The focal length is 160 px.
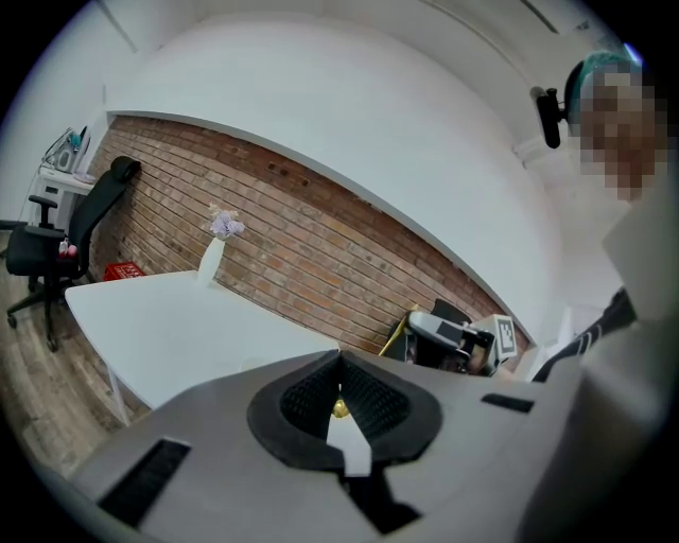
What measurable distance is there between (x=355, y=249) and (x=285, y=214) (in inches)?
14.94

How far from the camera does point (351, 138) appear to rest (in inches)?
23.44

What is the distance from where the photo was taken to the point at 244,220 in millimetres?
689

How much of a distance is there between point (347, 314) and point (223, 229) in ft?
2.21

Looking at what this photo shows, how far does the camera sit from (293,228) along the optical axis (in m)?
0.73

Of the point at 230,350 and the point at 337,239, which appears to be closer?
the point at 230,350

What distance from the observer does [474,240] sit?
29.43 inches

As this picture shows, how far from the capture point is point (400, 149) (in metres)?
0.63

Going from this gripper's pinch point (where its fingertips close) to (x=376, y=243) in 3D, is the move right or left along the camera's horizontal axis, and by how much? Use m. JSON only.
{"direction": "right", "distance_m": 0.177}

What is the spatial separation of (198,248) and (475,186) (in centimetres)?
158.7

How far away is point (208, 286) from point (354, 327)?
0.73m

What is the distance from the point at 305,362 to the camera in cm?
8.7

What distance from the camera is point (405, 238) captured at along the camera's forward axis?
0.82 metres

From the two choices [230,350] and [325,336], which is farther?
[325,336]

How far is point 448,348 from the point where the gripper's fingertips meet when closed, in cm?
16.0

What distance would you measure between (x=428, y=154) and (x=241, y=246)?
3.440ft

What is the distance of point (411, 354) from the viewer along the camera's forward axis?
0.22 metres

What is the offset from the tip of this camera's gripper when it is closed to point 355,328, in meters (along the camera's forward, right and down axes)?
(0.706, 0.077, 0.251)

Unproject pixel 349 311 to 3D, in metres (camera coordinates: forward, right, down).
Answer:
(0.803, 0.050, 0.207)

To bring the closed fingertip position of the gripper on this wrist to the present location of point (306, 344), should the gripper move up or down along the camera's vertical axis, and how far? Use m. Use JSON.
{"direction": "down", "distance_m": 0.254}

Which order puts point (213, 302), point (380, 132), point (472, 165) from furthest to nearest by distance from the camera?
1. point (472, 165)
2. point (380, 132)
3. point (213, 302)

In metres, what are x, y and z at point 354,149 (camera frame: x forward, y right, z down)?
(0.602, 0.066, -0.536)

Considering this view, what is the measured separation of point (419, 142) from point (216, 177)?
3.505 ft

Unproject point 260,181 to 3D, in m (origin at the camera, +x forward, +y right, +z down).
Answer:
(0.687, -0.392, -0.442)

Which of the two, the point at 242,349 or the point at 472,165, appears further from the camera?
the point at 472,165

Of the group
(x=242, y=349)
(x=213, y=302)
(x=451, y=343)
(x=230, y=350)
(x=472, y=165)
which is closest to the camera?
(x=451, y=343)

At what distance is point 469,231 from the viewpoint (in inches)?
28.97
